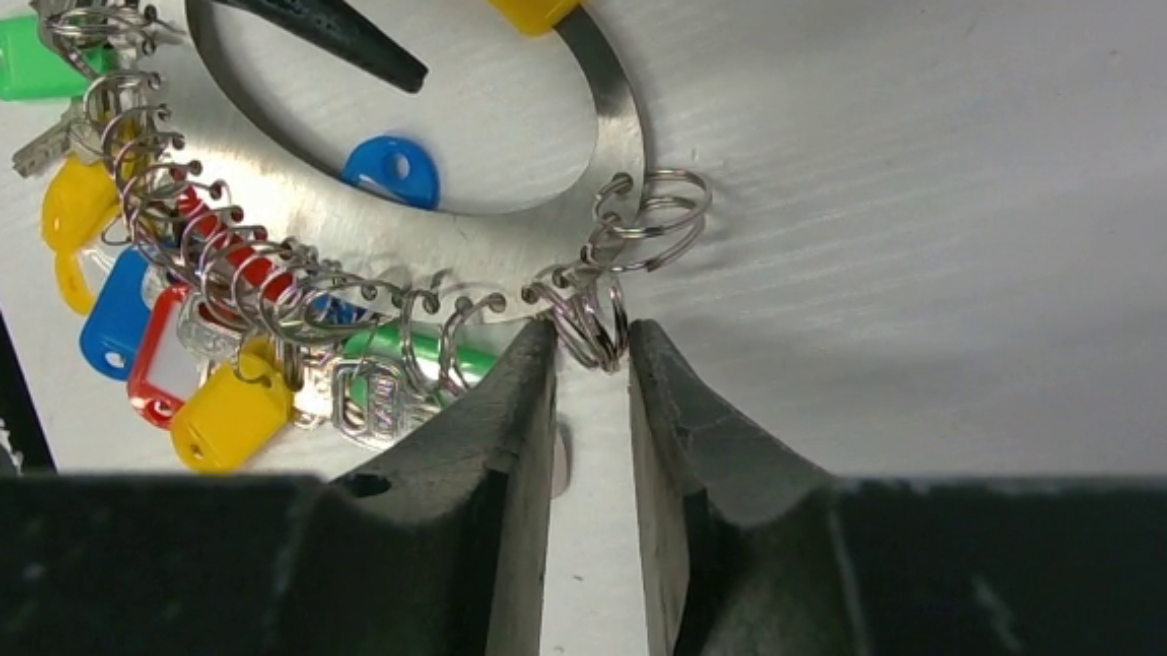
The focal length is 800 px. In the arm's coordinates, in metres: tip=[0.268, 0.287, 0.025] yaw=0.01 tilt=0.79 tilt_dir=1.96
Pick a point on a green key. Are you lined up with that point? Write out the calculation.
Green key: pixel (19, 68)
Going straight down, the gripper lands at: (615, 317)
Gap right in the image ≈ -0.170 m
Gap up in the image ≈ 0.053 m
Image right, in the arm's axes = (cos(yaw), sin(yaw)) = (cos(0.01), sin(0.01)) = (1.000, 0.010)
Image up, in the arm's axes = (-sin(yaw), cos(yaw)) = (-0.010, 1.000)
Move = gap right × image right + gap up × image up = -0.170 × (1.000, 0.010) + 0.053 × (-0.010, 1.000) = (-0.171, 0.051) m
Target = tip + move = (0.268, 0.287) + (-0.171, 0.051) = (0.097, 0.338) m
Length of the move = √((-0.171)² + 0.051²) = 0.178 m
Lined up (within 0.02 m)? 0.178 ≥ 0.02, so no
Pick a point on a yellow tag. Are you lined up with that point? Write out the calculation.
Yellow tag: pixel (230, 419)
Going straight down, the gripper lands at: (615, 317)
Gap right in the image ≈ -0.104 m
Gap up in the image ≈ -0.037 m
Image right, in the arm's axes = (cos(yaw), sin(yaw)) = (cos(0.01), sin(0.01)) = (1.000, 0.010)
Image up, in the arm's axes = (-sin(yaw), cos(yaw)) = (-0.010, 1.000)
Move = gap right × image right + gap up × image up = -0.104 × (1.000, 0.010) + (-0.037) × (-0.010, 1.000) = (-0.104, -0.038) m
Target = tip + move = (0.268, 0.287) + (-0.104, -0.038) = (0.164, 0.249) m
Length of the move = √((-0.104)² + (-0.038)²) = 0.111 m
Lined up (within 0.02 m)? 0.111 ≥ 0.02, so no
